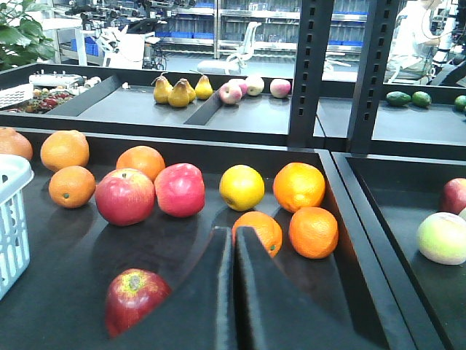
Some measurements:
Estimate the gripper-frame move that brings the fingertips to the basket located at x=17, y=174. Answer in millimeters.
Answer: left 258, down 98, forward 305
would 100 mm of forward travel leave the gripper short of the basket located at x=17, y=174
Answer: yes
